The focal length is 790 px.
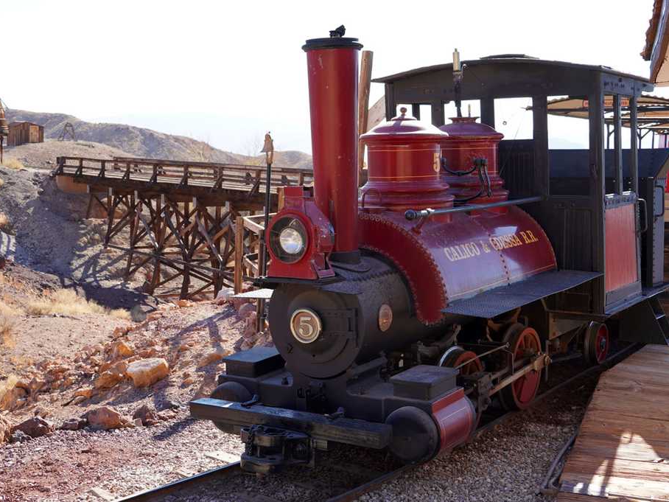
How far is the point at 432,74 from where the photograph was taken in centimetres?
727

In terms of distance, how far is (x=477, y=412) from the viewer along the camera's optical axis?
18.2ft

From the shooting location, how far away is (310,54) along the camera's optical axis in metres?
5.06

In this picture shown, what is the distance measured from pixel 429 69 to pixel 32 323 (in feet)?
33.5

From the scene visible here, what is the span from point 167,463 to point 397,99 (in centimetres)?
388

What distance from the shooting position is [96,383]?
9.14 m

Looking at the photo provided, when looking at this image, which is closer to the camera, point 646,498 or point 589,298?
point 646,498

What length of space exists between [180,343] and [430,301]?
5.16 metres

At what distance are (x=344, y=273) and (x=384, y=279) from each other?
0.37 metres

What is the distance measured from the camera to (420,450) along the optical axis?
4752 millimetres

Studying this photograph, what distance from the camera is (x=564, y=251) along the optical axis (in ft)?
23.5

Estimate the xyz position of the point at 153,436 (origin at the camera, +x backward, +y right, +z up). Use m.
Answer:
(-6.73, -1.55, -1.58)

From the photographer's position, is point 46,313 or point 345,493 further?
point 46,313

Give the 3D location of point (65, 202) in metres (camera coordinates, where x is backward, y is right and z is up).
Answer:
(-26.64, -9.07, 1.64)

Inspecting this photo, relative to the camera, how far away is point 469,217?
6.42m

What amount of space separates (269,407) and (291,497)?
24.6 inches

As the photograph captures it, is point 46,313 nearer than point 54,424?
No

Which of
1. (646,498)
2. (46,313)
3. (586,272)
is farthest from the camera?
(46,313)

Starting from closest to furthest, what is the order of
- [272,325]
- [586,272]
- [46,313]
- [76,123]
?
[272,325]
[586,272]
[46,313]
[76,123]

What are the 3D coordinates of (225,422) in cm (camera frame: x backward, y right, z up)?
(-537, -75, -117)

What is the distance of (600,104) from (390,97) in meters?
1.90

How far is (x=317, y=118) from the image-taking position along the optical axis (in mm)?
5115

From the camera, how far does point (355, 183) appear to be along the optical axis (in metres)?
5.31
